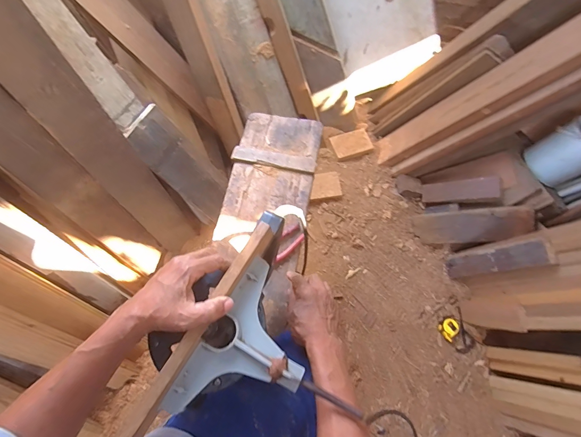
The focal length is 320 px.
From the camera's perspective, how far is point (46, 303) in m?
0.681

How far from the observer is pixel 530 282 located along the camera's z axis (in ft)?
3.364

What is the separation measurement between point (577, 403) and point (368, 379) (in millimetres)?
569

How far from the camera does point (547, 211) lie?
3.548 ft

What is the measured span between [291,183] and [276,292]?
0.246 m

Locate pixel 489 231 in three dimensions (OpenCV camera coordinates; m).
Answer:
(0.711, 0.047, 1.160)

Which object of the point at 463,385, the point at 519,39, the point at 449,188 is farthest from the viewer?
the point at 449,188

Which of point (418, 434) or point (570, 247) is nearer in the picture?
point (570, 247)

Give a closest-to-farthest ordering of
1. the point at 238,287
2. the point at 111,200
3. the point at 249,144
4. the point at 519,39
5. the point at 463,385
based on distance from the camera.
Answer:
the point at 238,287
the point at 249,144
the point at 111,200
the point at 519,39
the point at 463,385

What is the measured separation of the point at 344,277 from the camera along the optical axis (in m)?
1.247

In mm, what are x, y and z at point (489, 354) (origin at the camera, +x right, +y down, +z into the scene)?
(707, 482, 1153)

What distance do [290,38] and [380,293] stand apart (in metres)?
0.965

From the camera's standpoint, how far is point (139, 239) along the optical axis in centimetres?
99.5

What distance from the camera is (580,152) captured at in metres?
1.013

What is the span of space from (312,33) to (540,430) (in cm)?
143.4

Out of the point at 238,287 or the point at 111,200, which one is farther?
the point at 111,200

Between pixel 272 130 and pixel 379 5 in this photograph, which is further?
pixel 379 5

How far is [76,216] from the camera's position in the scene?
0.805 metres

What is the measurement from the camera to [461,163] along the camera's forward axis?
122.5cm

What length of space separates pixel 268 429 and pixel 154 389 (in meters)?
0.196

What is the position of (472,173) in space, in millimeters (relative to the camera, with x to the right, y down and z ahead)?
(679, -168, 1208)

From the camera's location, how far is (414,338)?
1.180 metres

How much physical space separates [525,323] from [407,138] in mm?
744
